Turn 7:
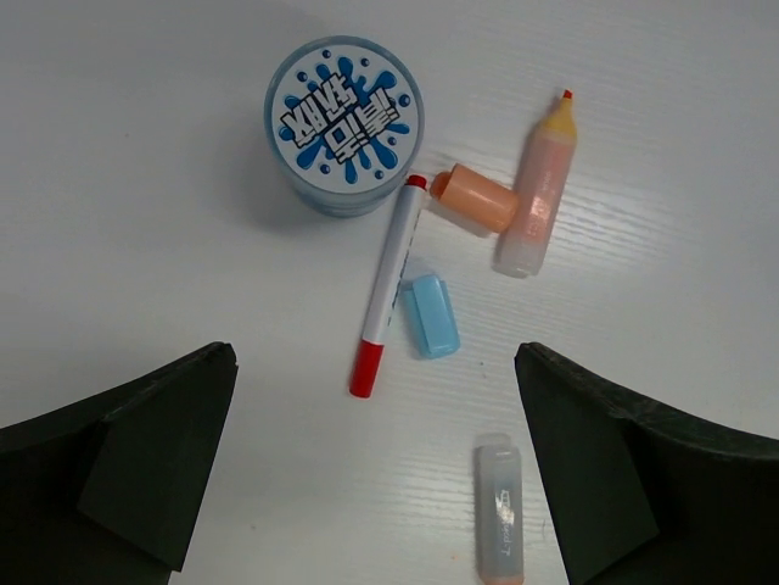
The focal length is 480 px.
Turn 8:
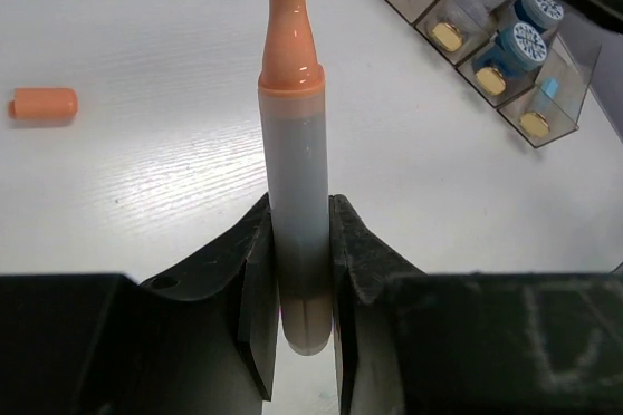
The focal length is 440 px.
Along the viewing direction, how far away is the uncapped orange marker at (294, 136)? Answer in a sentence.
It's roughly 93 millimetres from the lens.
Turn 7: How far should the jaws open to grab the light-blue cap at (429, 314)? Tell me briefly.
26 millimetres
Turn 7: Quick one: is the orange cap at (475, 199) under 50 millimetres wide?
Yes.
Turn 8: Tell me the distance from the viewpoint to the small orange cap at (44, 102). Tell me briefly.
Estimated at 318 millimetres.
